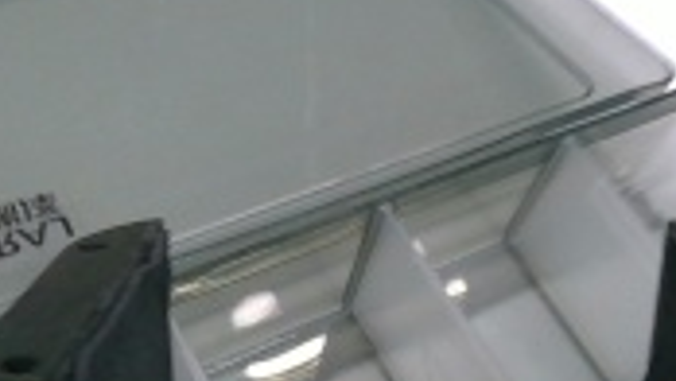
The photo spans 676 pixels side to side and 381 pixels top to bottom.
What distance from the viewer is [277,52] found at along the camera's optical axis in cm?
23.6

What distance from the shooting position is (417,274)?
163 millimetres

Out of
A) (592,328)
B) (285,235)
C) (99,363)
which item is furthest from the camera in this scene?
(592,328)

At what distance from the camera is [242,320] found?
7.34 inches

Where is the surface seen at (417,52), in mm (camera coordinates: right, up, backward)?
(22, 38, -243)

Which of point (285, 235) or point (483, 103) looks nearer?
point (285, 235)

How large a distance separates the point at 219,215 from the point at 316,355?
0.129ft

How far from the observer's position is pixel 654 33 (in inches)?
11.05

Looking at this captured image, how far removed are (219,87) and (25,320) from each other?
150 mm

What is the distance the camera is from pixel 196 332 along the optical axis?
0.611ft

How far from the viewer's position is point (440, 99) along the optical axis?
0.232m

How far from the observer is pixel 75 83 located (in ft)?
0.717

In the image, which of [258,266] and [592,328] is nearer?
[258,266]

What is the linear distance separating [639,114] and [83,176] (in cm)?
13.4

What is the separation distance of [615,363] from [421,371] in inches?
2.03

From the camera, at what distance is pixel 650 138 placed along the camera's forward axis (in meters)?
0.216

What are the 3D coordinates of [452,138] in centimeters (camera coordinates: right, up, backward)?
(3.0, 1.3, -22.1)
